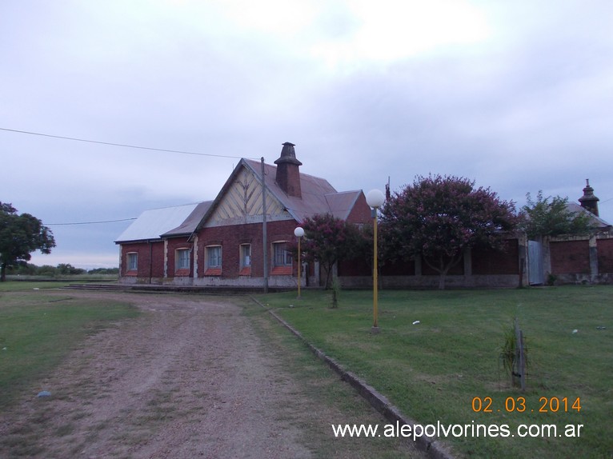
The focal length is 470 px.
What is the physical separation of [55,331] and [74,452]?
8.44 metres

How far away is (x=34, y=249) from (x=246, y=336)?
51.4 m

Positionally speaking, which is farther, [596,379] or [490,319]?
[490,319]

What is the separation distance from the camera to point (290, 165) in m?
32.2

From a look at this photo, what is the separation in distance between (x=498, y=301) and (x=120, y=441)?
46.1 feet

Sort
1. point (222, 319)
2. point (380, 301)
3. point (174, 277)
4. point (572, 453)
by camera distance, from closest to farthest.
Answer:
point (572, 453) → point (222, 319) → point (380, 301) → point (174, 277)

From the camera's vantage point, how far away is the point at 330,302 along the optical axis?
17.3 meters

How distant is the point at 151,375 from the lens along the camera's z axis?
7.46 m

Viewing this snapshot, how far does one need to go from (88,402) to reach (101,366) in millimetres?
2222

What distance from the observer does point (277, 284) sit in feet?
98.3

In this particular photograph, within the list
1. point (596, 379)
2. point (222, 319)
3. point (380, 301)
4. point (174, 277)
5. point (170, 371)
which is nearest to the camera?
point (596, 379)

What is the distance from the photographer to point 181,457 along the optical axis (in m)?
4.25

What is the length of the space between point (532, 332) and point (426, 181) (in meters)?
12.8

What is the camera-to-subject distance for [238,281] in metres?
32.2

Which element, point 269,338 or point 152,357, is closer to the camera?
point 152,357

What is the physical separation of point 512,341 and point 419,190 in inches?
630

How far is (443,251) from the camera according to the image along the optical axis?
21156 mm

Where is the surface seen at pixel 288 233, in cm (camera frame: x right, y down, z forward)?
(-113, 23, 2928)

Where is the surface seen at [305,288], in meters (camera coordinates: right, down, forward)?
(-0.07, 3.49, 27.73)

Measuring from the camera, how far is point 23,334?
11.1 m

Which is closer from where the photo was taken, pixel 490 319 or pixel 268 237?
pixel 490 319

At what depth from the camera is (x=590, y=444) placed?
3914 mm

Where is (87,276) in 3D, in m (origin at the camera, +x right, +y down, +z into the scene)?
(-30.78, 6.58, 65.81)
